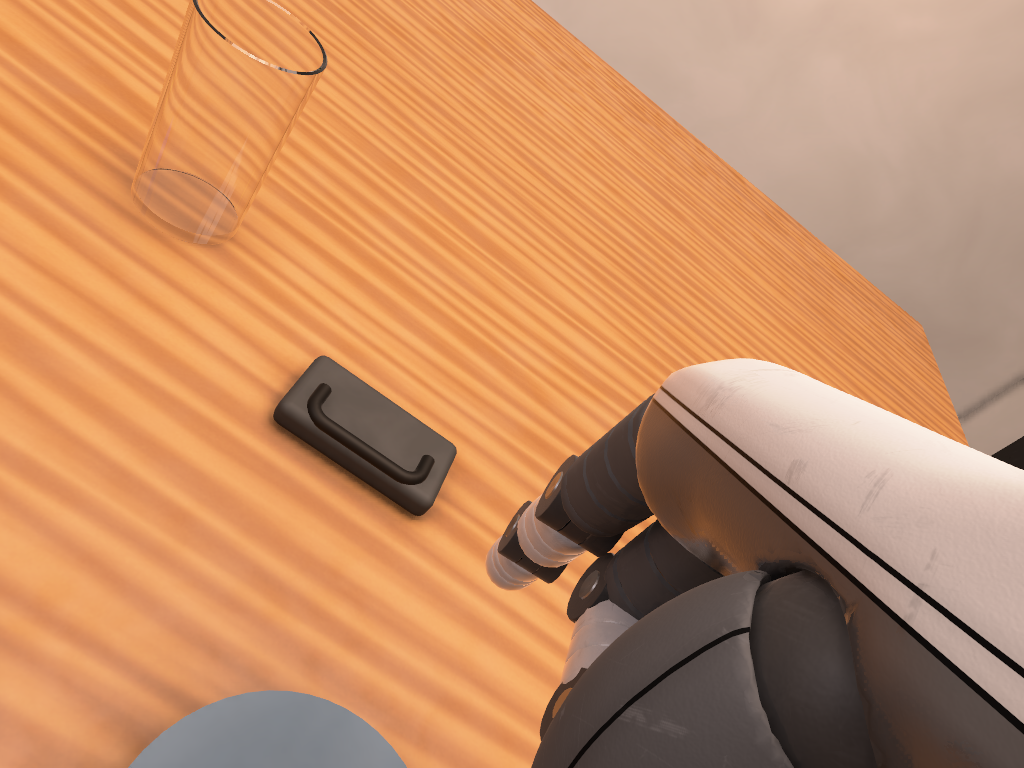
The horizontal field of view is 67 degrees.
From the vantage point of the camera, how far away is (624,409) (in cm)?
63.0

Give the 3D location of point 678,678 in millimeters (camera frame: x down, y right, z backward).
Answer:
(38, 21, -99)

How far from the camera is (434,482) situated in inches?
17.04

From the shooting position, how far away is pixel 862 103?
6.845ft

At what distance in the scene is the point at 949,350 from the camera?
2412 mm

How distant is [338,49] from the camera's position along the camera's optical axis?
0.74m

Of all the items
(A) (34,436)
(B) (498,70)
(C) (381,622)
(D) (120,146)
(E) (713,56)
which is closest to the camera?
(A) (34,436)

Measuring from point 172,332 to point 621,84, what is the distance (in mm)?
992

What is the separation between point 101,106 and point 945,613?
554 mm

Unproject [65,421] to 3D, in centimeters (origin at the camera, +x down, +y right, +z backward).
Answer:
(1.7, -20.2, -35.1)

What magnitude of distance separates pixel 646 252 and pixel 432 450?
19.40 inches

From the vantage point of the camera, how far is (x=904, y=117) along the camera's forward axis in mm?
2081

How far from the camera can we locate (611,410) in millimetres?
618

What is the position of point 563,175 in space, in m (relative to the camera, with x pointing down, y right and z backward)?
(-0.232, 0.057, -0.861)

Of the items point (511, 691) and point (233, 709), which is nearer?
point (233, 709)

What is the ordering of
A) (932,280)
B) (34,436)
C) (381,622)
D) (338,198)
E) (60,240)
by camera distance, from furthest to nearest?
(932,280)
(338,198)
(60,240)
(381,622)
(34,436)

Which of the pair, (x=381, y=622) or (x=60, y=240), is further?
(x=60, y=240)

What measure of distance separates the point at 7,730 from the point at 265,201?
359 millimetres

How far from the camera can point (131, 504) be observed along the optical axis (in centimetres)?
34.4

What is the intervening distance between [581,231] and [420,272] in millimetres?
264

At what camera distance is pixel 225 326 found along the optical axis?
17.34 inches

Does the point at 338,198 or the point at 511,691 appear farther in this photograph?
the point at 338,198

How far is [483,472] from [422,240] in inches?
8.57
